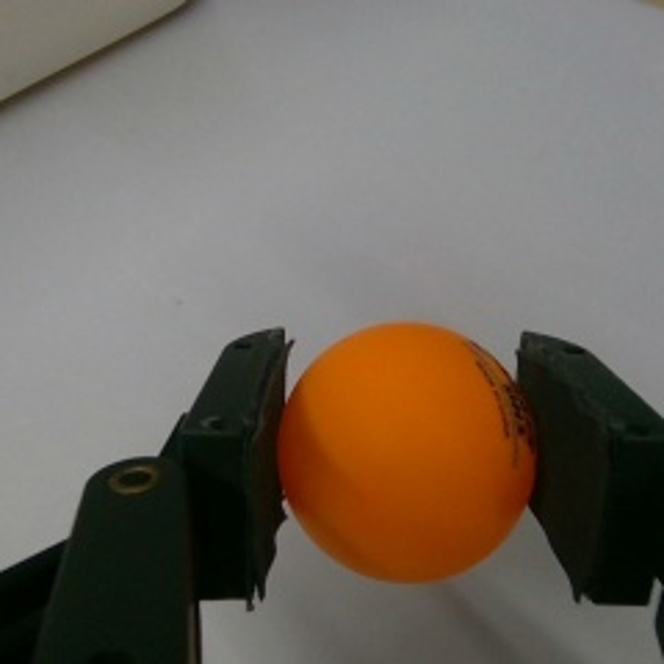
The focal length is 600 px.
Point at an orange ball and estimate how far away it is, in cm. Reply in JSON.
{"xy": [405, 435], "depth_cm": 7.0}
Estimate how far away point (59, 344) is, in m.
0.178
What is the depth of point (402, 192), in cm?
20.6
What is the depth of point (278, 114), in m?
0.233
